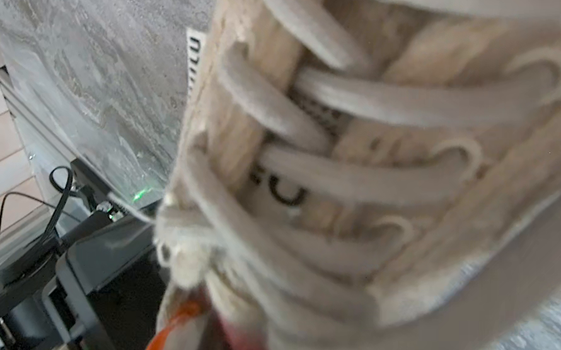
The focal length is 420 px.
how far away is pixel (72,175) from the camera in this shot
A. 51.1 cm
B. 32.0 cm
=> A. 51.1 cm
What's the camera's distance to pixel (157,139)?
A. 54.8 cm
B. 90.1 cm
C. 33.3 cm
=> C. 33.3 cm
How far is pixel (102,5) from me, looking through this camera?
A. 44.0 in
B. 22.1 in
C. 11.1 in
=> C. 11.1 in
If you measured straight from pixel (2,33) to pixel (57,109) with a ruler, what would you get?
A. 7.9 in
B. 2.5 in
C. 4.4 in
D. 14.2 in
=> C. 4.4 in
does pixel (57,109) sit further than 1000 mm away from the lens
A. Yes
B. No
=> B. No
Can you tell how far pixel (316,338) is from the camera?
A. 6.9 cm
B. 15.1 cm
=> A. 6.9 cm
